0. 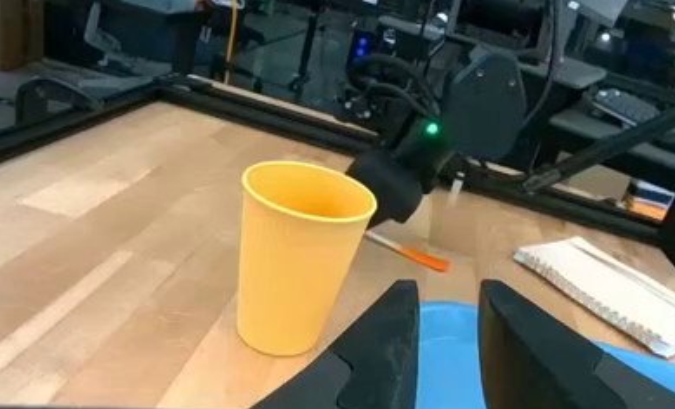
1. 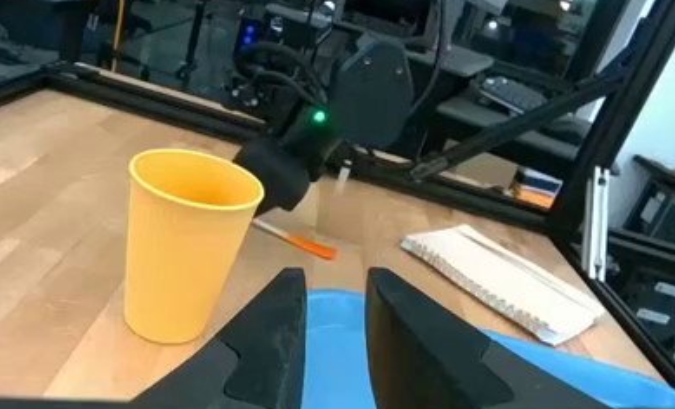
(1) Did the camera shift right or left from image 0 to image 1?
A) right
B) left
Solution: A
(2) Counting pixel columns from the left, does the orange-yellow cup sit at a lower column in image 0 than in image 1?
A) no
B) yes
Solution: A
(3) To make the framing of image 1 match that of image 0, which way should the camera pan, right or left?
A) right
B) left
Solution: B
